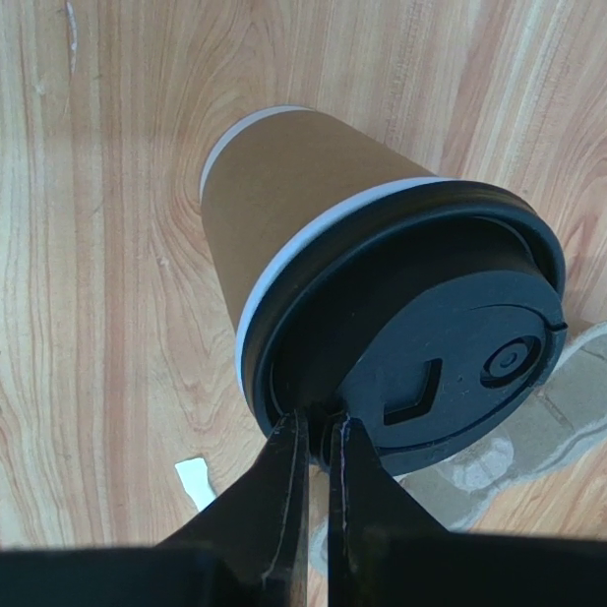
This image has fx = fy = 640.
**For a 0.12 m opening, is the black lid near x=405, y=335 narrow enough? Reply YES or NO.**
YES

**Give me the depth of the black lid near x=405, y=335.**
0.138 m

